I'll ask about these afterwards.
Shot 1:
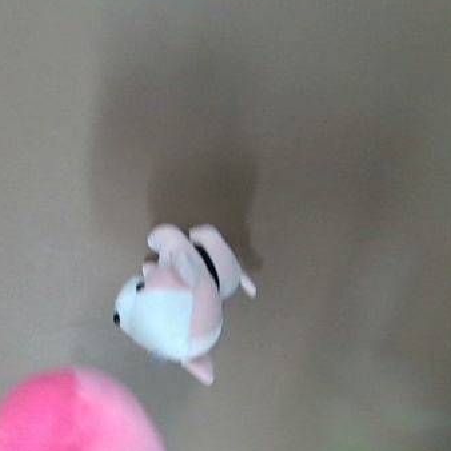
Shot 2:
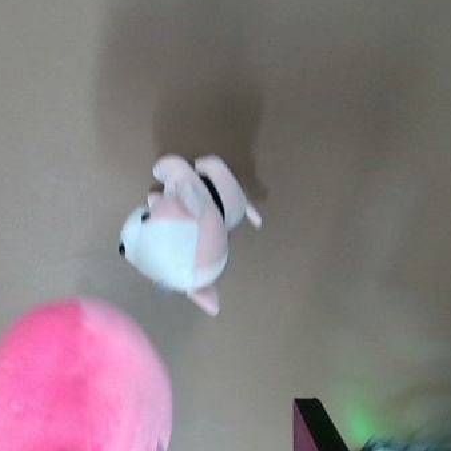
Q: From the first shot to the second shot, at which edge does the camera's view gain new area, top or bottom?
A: Bottom
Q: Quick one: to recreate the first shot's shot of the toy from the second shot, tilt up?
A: Yes
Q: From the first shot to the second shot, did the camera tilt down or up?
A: Down
